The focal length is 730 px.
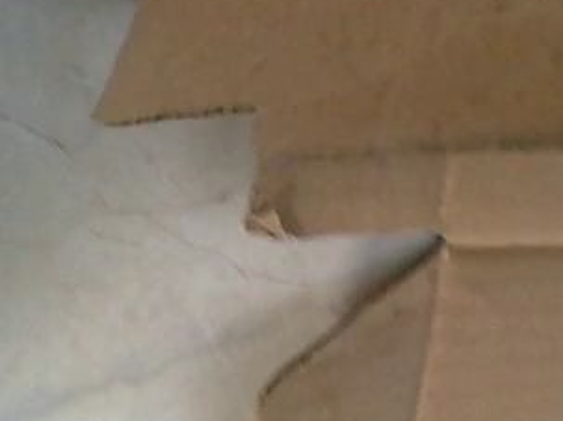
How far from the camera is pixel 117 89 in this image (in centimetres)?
11.1

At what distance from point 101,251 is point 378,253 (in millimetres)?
56

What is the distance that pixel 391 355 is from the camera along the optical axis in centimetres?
15.4

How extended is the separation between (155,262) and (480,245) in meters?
0.071

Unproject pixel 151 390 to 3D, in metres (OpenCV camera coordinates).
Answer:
(-0.023, 0.032, 0.130)

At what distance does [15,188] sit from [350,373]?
76mm

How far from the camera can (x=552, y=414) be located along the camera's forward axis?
18.0cm

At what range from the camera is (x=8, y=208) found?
11.3 centimetres

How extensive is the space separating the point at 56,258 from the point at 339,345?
0.059 m

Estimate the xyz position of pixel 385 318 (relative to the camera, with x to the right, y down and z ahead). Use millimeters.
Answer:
(22, 22, 151)

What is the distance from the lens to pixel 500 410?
0.563 feet

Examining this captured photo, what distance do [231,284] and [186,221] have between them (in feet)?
0.050

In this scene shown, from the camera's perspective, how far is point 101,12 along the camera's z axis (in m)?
0.112

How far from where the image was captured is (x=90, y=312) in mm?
122

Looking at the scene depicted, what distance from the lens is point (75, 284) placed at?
0.393 feet

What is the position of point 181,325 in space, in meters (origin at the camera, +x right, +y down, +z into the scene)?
(-0.018, 0.020, 0.130)

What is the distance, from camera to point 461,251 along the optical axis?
0.156 metres

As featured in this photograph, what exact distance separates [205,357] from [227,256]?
19 millimetres
